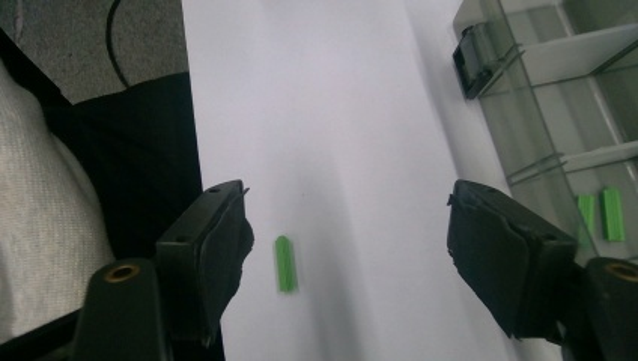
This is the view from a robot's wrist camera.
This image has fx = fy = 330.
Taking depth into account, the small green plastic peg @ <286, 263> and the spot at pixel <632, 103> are 0.183m apart.
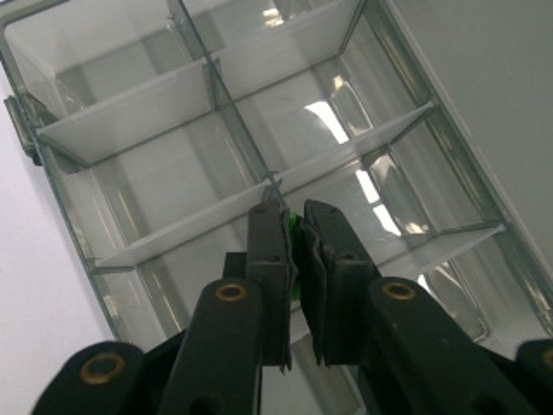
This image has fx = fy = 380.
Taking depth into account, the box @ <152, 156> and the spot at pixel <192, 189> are 0.023m apart.
